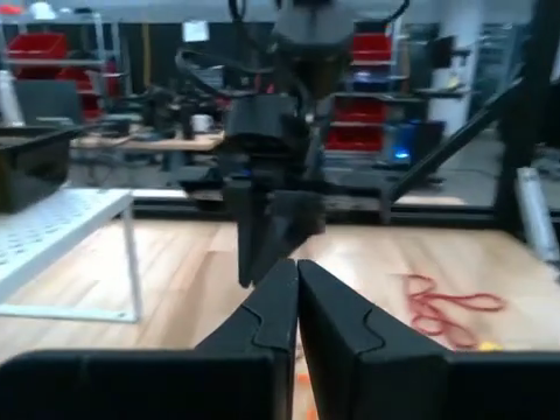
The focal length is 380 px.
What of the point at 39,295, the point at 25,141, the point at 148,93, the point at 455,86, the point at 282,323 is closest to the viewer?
the point at 282,323

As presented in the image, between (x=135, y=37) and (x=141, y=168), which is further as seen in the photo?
(x=135, y=37)

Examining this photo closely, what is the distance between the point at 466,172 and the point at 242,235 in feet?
13.301

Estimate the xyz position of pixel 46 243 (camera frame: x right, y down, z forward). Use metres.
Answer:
(-0.148, 0.021, 0.230)

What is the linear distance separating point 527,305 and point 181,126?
1.799 meters

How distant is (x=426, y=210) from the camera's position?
668mm

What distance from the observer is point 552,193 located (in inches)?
132.33

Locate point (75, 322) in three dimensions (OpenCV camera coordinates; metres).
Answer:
(-0.210, 0.115, 0.374)

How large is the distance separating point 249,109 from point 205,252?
1.002 feet

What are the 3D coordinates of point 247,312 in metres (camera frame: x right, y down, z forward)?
(-0.006, 0.020, 0.073)

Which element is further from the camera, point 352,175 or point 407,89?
point 407,89

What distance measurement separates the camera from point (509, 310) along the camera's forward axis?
41.7cm

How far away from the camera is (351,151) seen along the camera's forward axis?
12.463 ft

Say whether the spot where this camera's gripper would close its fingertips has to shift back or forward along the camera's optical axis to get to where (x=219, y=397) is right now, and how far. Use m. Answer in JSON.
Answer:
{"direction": "back", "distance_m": 0.074}

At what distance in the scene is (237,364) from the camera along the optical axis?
1.36 inches

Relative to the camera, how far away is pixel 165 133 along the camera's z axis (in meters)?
1.942

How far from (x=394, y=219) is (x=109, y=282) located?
1.478 ft

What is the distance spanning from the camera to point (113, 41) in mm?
3544

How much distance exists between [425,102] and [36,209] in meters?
3.838

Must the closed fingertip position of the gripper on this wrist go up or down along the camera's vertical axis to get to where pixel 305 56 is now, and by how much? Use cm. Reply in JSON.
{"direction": "up", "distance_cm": 13.5}

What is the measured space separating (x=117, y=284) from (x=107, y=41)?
3.831 meters

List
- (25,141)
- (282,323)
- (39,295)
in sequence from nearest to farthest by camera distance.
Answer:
1. (282,323)
2. (25,141)
3. (39,295)

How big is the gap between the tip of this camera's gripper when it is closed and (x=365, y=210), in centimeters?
19.1

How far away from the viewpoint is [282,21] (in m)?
0.285

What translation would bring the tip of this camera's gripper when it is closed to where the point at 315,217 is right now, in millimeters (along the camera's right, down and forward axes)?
(22, -14, 190)

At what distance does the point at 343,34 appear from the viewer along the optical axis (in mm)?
282

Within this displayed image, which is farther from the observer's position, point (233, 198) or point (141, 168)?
point (141, 168)
